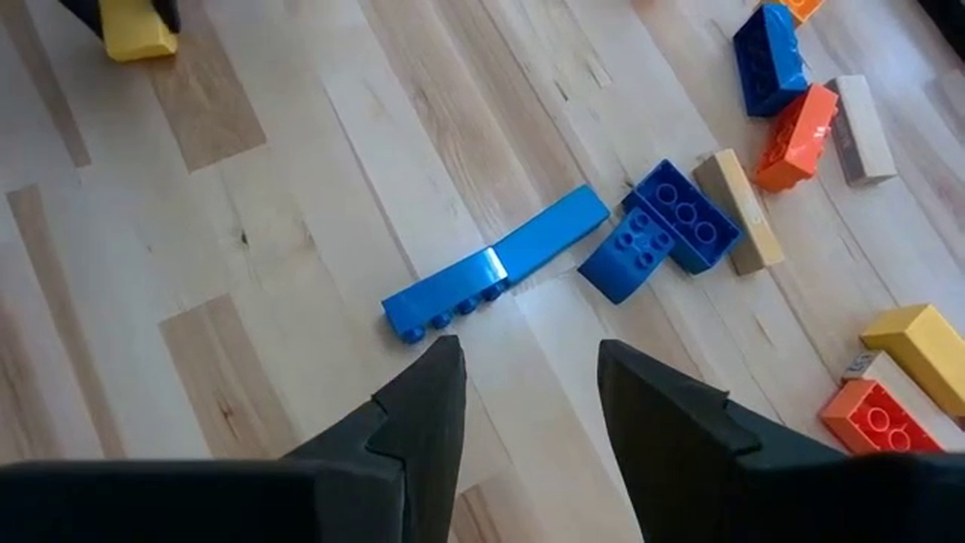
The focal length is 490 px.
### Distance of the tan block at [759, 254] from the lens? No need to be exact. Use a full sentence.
The depth at the tan block at [759, 254] is 11 inches.

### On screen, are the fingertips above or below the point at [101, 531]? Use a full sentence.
In the image, the fingertips are above the point at [101, 531].

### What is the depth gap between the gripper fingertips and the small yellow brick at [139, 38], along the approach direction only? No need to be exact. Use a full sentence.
The along-axis distance from the fingertips to the small yellow brick at [139, 38] works out to 8 inches.

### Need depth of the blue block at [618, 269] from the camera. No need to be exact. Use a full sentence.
The camera is separated from the blue block at [618, 269] by 11 inches.

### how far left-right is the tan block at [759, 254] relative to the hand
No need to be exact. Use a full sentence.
The lateral move that lines the hand up with the tan block at [759, 254] is 6 inches to the right.

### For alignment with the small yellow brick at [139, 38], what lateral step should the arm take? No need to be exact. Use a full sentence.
Lining my fingers up with the small yellow brick at [139, 38] takes a sideways move of 8 inches to the left.

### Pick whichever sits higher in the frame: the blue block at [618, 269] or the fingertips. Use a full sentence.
In the frame, the blue block at [618, 269] appears higher than the fingertips.

